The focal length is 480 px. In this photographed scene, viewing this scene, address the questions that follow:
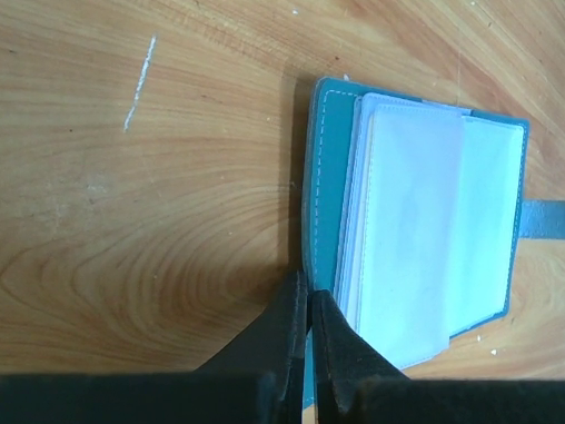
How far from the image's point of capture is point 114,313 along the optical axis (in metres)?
0.114

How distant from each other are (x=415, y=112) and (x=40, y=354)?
132 mm

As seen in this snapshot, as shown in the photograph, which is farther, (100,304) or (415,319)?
(415,319)

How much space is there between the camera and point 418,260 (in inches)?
7.00

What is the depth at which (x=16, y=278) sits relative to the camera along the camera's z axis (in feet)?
0.325

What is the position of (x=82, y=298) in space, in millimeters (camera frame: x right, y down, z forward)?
(-44, 19, 108)

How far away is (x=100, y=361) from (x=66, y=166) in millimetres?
45

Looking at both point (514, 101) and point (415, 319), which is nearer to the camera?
point (415, 319)

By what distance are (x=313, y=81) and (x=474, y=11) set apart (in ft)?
0.344

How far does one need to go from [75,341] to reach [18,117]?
0.049 meters

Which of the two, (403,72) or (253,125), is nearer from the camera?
(253,125)

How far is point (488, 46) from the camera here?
0.714 feet

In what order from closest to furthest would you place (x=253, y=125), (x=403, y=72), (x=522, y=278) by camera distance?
(x=253, y=125) < (x=403, y=72) < (x=522, y=278)

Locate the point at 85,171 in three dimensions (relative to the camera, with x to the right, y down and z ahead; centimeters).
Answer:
(-4.2, -0.8, 10.6)

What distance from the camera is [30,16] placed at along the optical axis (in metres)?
0.096

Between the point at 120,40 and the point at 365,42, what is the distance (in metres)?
0.084

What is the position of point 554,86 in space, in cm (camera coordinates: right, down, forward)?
(16.2, -7.5, 27.8)

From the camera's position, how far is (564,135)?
0.299m

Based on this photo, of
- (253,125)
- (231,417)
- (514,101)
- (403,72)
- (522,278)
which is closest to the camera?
(231,417)

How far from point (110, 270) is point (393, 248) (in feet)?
0.314

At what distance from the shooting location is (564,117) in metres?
0.295

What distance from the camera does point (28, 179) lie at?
0.099 m

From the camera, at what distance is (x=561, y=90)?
285 mm
